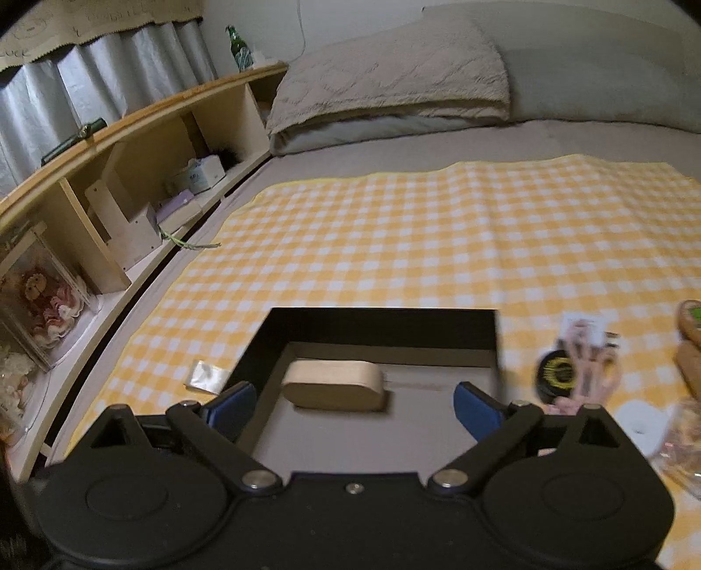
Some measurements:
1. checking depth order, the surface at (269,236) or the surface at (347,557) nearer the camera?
the surface at (347,557)
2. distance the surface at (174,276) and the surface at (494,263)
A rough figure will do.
50 centimeters
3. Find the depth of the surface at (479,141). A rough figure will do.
65 centimeters
